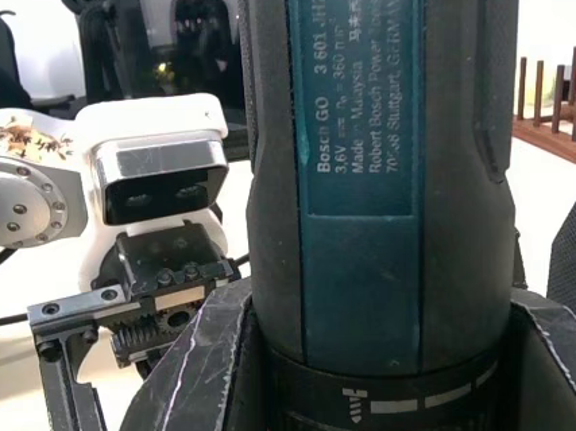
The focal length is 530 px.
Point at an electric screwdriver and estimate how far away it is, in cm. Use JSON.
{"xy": [379, 16], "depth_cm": 5.9}
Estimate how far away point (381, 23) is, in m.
0.06
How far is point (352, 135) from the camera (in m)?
0.06
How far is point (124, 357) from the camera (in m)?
0.20
